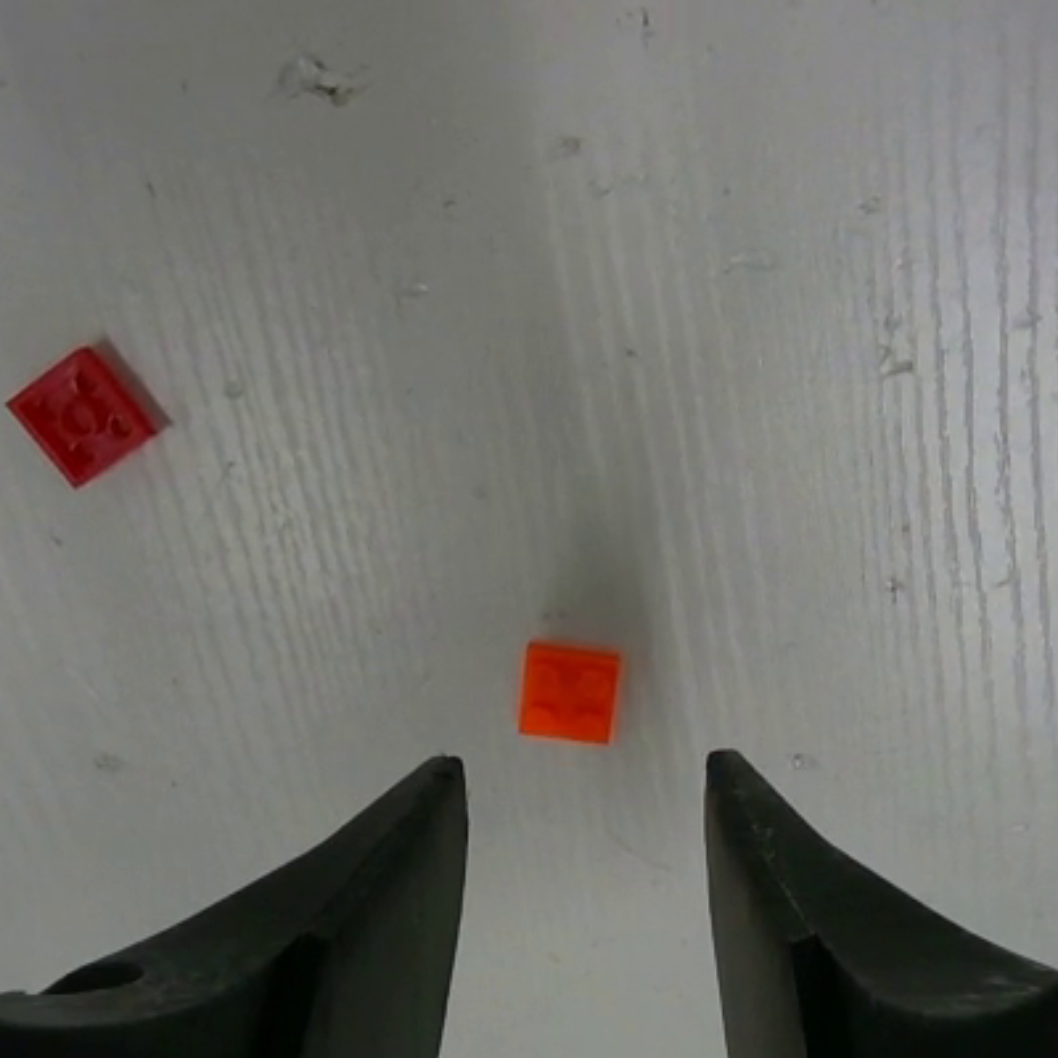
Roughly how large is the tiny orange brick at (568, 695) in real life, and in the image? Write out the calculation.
Physical span ≈ 1.7 cm
Edges: (563, 739), (575, 644)
Span in pixels = √((575 − 563)² + (739 − 644)²) = 96 px
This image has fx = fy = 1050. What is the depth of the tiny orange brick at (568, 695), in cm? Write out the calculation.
Distance = focal length × physical span ÷ span in pixels = 1050 × 1.7 ÷ 96 = 18.6 cm
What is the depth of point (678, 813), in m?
0.188
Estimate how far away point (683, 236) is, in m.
0.149
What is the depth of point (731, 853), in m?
0.110
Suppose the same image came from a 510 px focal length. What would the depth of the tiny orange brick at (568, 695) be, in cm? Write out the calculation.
Distance = focal length × physical span ÷ span in pixels = 510 × 1.7 ÷ 96 = 9.0 cm
